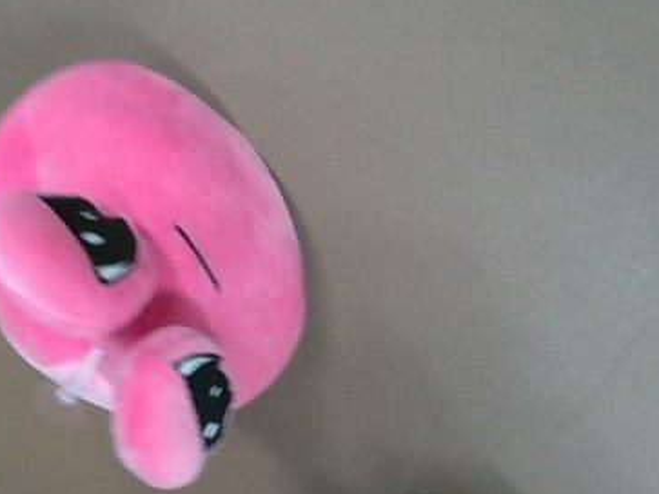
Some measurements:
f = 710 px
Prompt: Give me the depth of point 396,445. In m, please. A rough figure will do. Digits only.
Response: 0.46

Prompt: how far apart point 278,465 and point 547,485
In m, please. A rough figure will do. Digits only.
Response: 0.17

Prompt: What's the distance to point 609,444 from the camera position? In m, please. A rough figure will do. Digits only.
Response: 0.45

